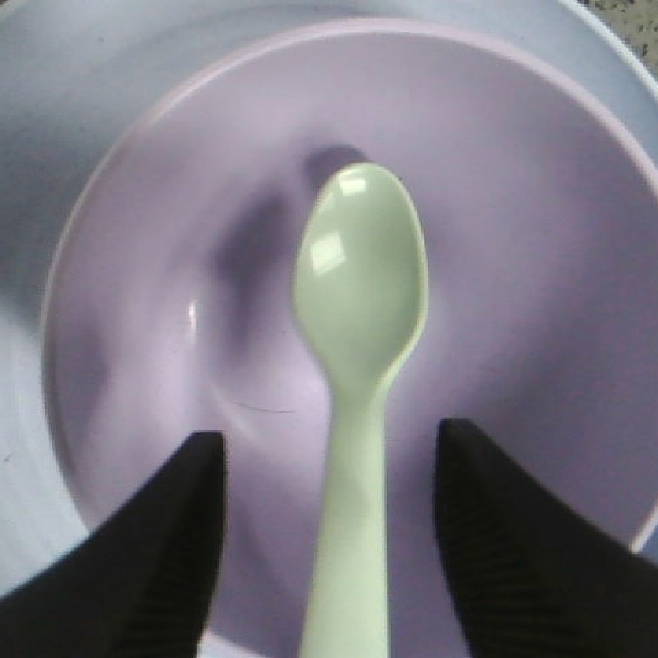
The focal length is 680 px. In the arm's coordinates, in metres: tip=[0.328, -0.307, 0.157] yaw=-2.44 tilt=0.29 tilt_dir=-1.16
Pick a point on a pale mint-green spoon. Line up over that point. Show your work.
Pale mint-green spoon: at (362, 263)
Spot straight below the gripper: (316, 420)
Gap right in the picture ~ 0.013 m
Gap up in the picture ~ 0.034 m
Picture right, in the arm's axes = (cos(yaw), sin(yaw)) = (cos(-2.44), sin(-2.44)) = (-0.764, -0.645)
Picture up, in the arm's axes = (-sin(yaw), cos(yaw)) = (0.645, -0.764)
Move = gap right * picture right + gap up * picture up = 0.013 * (-0.764, -0.645) + 0.034 * (0.645, -0.764) = (0.012, -0.034) m
Goal = tip + move = (0.328, -0.307) + (0.012, -0.034) = (0.340, -0.341) m
Distance to move = sqrt(0.012**2 + (-0.034)**2) = 0.036 m
Already lined up (within 0.02 m)? 0.036 >= 0.02, so no
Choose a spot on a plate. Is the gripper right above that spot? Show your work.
Plate: at (564, 339)
Spot straight below the gripper: (316, 420)
Gap right in the picture ~ 0.062 m
Gap up in the picture ~ 0.017 m
Picture right, in the arm's axes = (cos(yaw), sin(yaw)) = (cos(-2.44), sin(-2.44)) = (-0.764, -0.645)
Picture up, in the arm's axes = (-sin(yaw), cos(yaw)) = (0.645, -0.764)
Move = gap right * picture right + gap up * picture up = 0.062 * (-0.764, -0.645) + 0.017 * (0.645, -0.764) = (-0.036, -0.053) m
Goal = tip + move = (0.328, -0.307) + (-0.036, -0.053) = (0.292, -0.360) m
Distance to move = sqrt((-0.036)**2 + (-0.053)**2) = 0.064 m
Lined up (within 0.02 m)? 0.064 >= 0.02, so no
